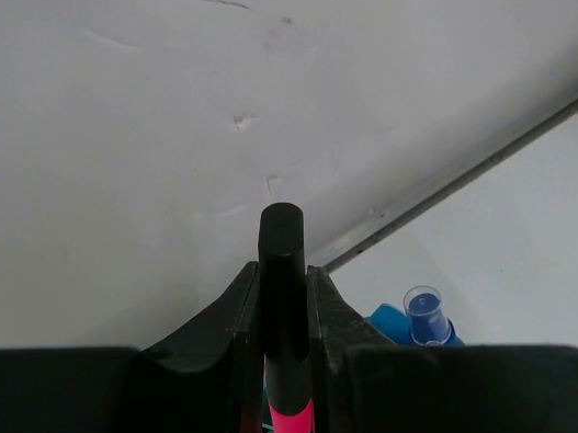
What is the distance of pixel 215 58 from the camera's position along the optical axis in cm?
17.1

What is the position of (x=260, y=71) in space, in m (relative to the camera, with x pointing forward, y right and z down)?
(0.189, -0.012, -0.063)

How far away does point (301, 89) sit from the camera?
0.694ft

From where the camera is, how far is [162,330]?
1.121ft

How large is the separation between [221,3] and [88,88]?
0.181 ft

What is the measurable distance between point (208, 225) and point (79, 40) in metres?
0.137

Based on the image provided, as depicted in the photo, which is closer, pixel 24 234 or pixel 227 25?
pixel 227 25

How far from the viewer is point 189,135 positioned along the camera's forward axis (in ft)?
0.640

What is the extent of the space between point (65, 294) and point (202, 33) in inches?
6.42

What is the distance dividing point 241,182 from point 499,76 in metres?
0.219

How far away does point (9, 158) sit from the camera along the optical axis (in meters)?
0.156

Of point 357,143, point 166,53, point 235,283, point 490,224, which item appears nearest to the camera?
point 235,283

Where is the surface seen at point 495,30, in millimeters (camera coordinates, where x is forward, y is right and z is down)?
(265, 130, -117)

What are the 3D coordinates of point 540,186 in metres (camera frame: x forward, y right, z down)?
(0.359, 0.216, -0.025)

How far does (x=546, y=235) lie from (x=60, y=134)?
0.349 m

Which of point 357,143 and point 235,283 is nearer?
point 235,283

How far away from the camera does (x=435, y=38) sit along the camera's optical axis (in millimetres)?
239

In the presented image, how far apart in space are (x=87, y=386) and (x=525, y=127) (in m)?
0.456

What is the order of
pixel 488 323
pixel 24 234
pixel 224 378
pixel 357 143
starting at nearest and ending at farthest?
pixel 224 378, pixel 24 234, pixel 357 143, pixel 488 323

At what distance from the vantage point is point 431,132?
32.7 centimetres

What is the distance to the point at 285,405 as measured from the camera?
145 mm

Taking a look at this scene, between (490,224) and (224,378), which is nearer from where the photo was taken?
(224,378)

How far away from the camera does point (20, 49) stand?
0.131 metres
